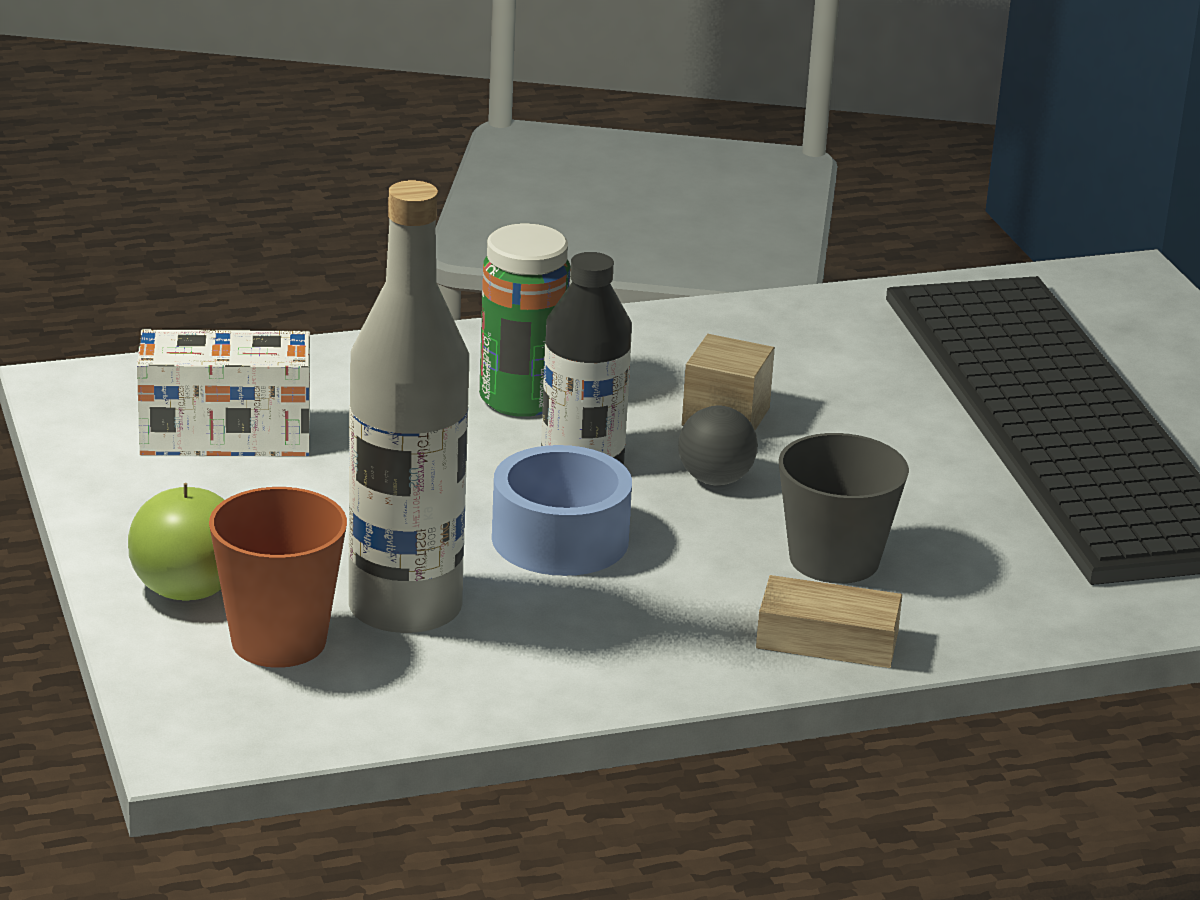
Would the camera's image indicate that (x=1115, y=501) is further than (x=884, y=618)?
Yes

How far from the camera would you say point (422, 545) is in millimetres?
2006

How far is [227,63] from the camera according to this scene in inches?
198.78

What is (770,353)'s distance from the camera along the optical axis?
229.2cm

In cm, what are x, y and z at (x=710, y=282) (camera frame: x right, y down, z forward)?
(12.1, -18.4, 340.7)

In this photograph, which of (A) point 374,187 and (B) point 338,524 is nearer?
(B) point 338,524

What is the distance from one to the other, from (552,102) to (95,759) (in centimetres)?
189.8

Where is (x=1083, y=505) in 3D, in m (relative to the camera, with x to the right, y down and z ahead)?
(0.341, 0.039, 2.190)

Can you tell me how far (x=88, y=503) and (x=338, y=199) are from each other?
2.494 meters

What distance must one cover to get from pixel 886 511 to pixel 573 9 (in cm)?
298.4

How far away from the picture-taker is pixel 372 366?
76.82 inches

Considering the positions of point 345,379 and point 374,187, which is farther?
point 374,187

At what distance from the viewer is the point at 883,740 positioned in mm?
3465

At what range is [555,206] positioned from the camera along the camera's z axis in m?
3.558

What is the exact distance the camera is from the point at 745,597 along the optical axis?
6.874 feet

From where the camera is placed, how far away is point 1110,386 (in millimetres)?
2347

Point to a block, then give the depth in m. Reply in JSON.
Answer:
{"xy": [829, 621], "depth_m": 2.019}

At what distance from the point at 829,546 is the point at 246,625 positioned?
40.0 cm
